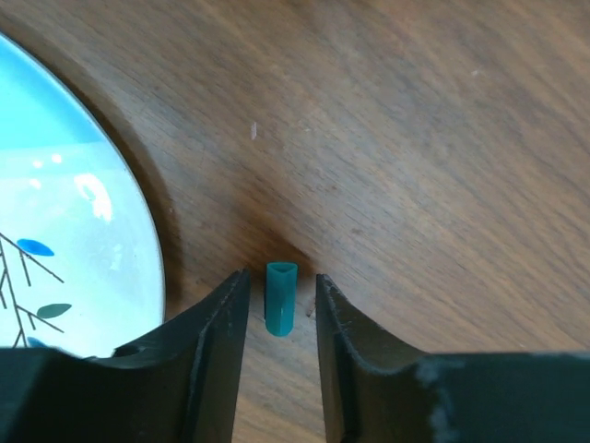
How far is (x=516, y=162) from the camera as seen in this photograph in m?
0.157

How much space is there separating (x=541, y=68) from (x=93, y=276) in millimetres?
200

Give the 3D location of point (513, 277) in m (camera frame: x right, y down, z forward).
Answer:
(0.102, 0.025, 0.171)

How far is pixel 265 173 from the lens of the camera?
14.6 centimetres

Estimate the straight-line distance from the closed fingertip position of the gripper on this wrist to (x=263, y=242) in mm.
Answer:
19

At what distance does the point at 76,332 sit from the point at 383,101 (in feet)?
0.508

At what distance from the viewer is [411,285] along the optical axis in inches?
6.54

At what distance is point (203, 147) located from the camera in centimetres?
14.0

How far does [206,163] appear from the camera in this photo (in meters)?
0.142

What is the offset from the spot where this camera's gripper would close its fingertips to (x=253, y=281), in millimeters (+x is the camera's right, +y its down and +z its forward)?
(-12, 1, 9)

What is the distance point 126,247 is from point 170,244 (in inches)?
0.68

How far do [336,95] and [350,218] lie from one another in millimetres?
50

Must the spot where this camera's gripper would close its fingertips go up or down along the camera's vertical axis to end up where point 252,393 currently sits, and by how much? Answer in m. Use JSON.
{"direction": "down", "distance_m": 0.056}

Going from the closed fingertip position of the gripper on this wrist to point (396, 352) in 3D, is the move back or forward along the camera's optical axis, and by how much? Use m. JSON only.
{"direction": "back", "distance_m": 0.074}

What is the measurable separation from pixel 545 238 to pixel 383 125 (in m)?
0.097

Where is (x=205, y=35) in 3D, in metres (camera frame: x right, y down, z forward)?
(-0.035, -0.069, 0.131)

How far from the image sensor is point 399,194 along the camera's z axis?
15.4 centimetres

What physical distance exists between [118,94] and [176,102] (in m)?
0.021

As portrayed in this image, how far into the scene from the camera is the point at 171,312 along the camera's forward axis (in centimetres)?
15.6

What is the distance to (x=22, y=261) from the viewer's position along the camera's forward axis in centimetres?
13.5

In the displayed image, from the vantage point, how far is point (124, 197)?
0.428 ft

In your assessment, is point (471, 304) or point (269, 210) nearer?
point (269, 210)

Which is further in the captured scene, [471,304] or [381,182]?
[471,304]

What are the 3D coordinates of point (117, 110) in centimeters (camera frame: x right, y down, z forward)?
(-6.9, -4.3, 13.4)
